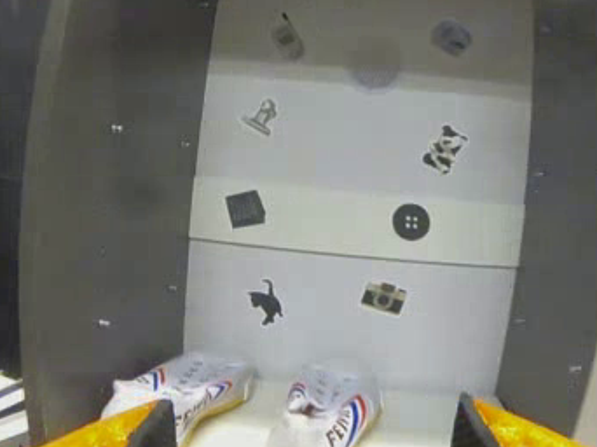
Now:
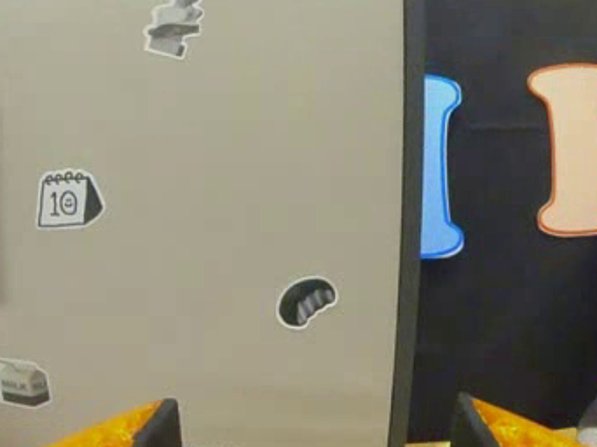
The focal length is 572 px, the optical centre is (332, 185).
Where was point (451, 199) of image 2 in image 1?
hidden
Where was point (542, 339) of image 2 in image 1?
out of view
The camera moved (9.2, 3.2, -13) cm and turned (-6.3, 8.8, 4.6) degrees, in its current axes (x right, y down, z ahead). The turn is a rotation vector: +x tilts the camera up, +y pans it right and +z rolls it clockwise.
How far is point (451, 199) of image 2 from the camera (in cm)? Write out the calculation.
Match in image 1: hidden, so can't triangulate
Depth: about 85.4 cm
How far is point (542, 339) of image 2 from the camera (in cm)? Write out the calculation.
Match in image 1: out of view, so can't triangulate
Depth: about 86.2 cm
